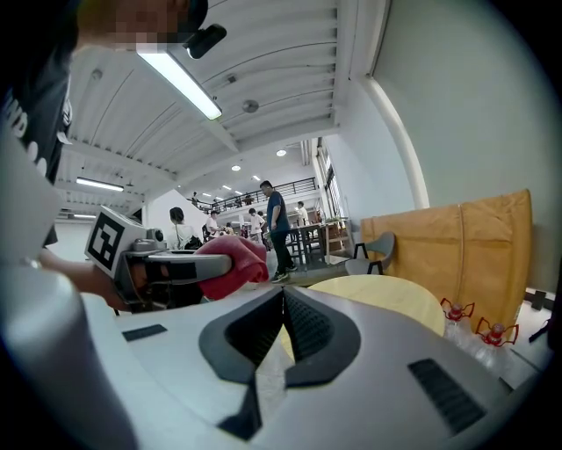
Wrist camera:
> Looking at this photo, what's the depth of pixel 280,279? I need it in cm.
220 centimeters.
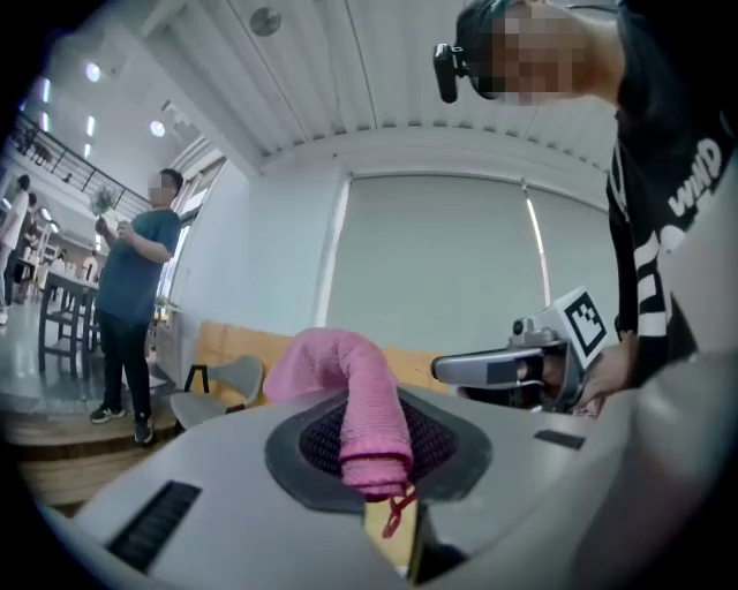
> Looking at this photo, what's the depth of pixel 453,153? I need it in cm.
127 centimeters.
